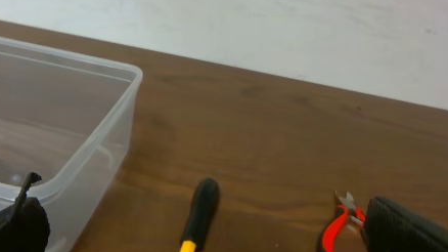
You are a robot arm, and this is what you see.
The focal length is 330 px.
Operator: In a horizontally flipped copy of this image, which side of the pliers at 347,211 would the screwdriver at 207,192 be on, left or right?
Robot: Right
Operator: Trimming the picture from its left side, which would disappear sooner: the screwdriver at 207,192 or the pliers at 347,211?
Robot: The screwdriver
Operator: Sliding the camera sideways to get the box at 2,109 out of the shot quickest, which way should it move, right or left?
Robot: Right
